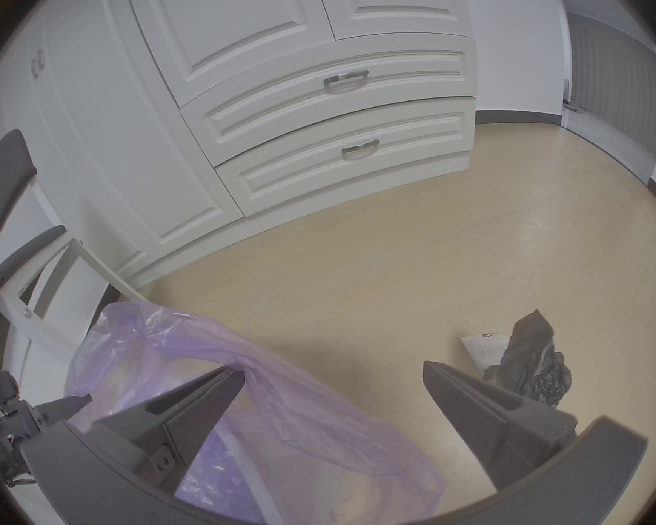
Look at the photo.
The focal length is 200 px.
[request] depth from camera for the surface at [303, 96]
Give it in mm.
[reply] 380 millimetres
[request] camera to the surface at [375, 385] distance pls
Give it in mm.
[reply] 274 millimetres
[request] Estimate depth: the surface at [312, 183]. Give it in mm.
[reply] 558 millimetres
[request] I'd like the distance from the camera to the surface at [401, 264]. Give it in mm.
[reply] 412 millimetres
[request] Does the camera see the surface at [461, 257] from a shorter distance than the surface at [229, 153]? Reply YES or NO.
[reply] YES
